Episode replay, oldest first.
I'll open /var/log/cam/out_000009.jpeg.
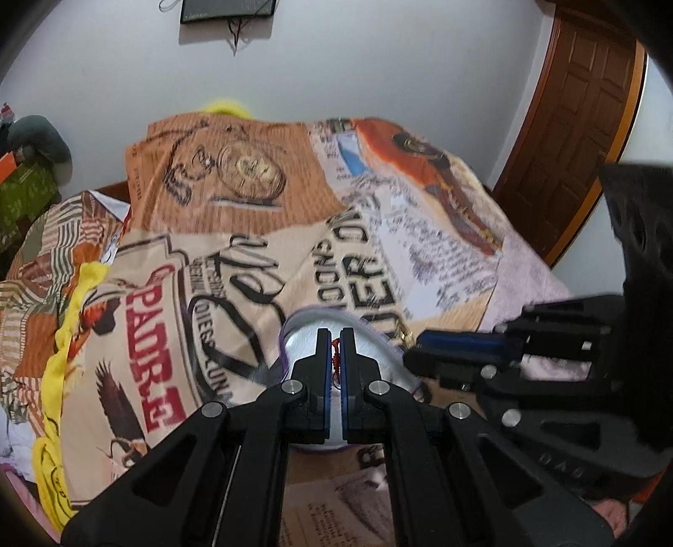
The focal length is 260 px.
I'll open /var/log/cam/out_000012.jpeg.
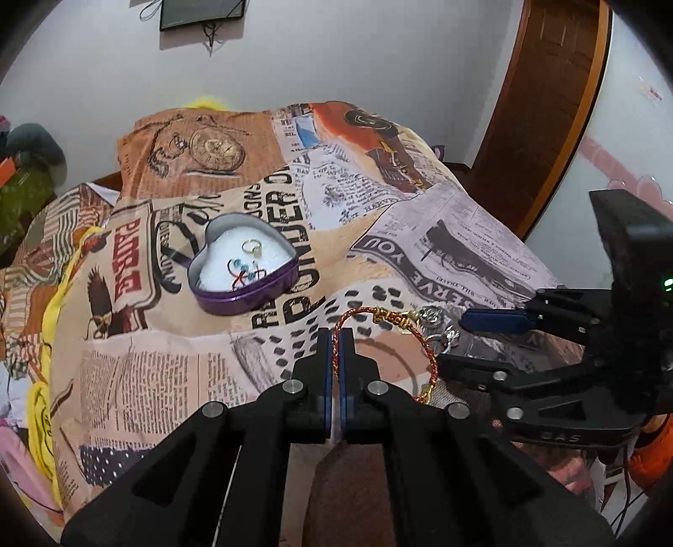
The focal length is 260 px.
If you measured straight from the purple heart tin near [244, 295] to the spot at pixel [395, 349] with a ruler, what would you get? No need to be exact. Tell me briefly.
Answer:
About 5 inches.
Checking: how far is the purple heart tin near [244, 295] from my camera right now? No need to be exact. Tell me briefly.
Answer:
Roughly 8 inches.
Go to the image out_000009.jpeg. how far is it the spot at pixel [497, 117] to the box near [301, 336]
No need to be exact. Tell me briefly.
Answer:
Somewhere around 84 inches.
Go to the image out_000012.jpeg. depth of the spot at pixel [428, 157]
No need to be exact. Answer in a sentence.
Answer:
That's 23 inches.
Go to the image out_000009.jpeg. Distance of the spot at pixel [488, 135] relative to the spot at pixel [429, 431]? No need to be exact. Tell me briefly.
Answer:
Estimated: 86 inches.
